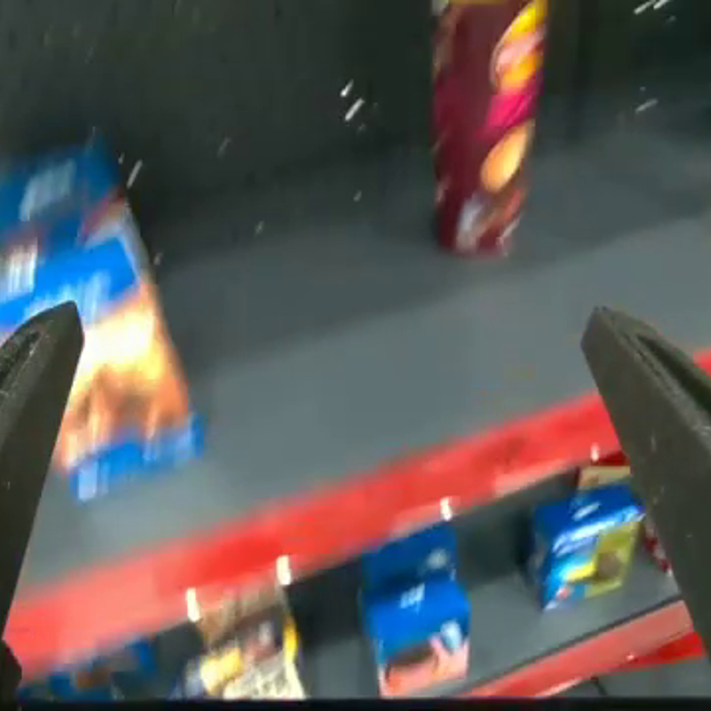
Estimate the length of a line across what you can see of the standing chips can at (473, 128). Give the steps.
Actual size ≈ 6.6 cm
Edges: (433, 128), (534, 128)
Size in the image = 534 − 433 = 101 px
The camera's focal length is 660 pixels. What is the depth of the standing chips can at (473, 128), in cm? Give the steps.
Depth = focal length × actual size ÷ size in the image = 660 × 6.6 ÷ 101 = 43.1 cm
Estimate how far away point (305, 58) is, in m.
0.486
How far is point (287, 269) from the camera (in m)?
0.524
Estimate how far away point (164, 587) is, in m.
0.345
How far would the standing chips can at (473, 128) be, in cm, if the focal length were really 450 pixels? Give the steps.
Depth = focal length × actual size ÷ size in the image = 450 × 6.6 ÷ 101 = 29.4 cm
